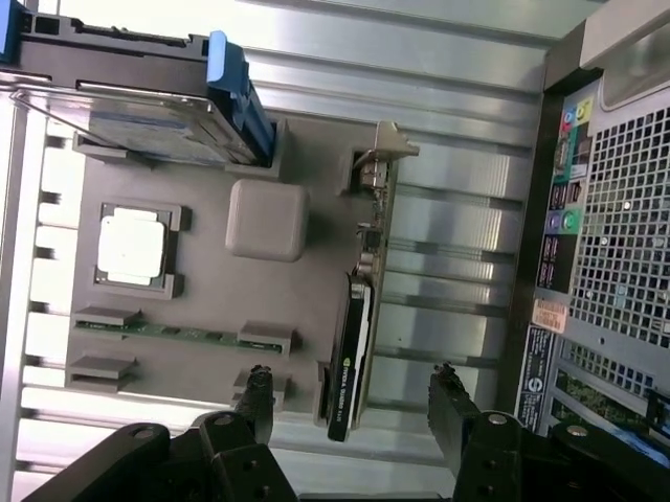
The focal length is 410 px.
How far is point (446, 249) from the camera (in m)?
0.302
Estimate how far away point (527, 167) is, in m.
0.298
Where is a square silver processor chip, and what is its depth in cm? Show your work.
Position in the image: (131, 246)
Edges: (127, 282), (135, 210)
Size in pixels = sqrt((135 - 127)^2 + (282 - 210)^2) = 72 px
Actual size: about 4.9 cm
Distance = focal length * actual size / size in pixels = 410 * 4.9 / 72 = 27.9 cm
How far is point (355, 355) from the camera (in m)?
0.222
